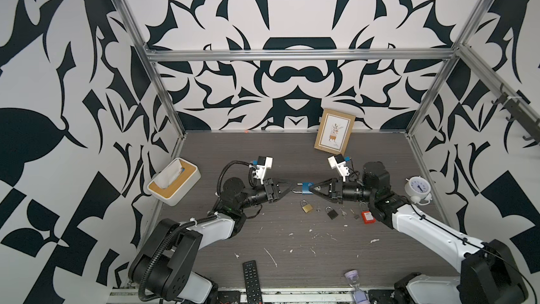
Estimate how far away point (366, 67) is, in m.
1.025
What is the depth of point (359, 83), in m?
1.088
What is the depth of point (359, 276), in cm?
79.3
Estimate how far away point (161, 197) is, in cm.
94.5
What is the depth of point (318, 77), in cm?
105.6
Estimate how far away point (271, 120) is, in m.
1.243
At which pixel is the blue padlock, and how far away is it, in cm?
(307, 188), 74.8 cm
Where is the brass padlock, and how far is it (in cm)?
(307, 208), 97.5 cm
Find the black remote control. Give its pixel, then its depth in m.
(255, 301), 0.748 m
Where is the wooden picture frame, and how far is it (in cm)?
(335, 130), 111.7 cm
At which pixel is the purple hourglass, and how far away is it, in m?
(360, 294), 0.756 m
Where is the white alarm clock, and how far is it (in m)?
(418, 189), 1.001 m
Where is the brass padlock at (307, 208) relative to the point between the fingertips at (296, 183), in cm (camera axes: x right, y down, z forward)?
5.6, 12.3, 21.3
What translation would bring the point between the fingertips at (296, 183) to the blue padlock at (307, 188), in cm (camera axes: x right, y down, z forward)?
3.4, 1.3, -1.4
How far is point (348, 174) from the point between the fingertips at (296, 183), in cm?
16.1
